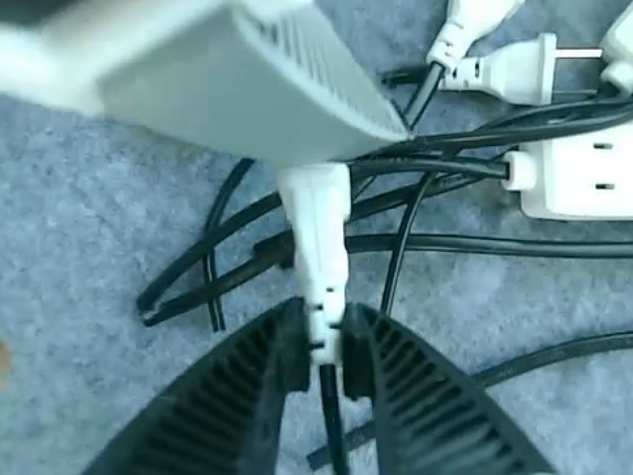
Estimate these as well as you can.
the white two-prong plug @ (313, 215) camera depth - 4.8 in
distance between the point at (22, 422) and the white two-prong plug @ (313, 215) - 5.1 in
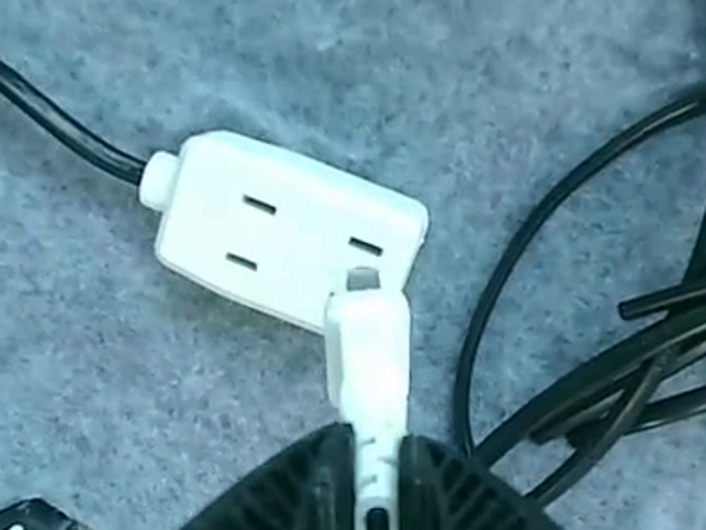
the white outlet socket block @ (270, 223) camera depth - 6.3 in
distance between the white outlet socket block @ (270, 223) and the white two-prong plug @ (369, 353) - 1.6 in
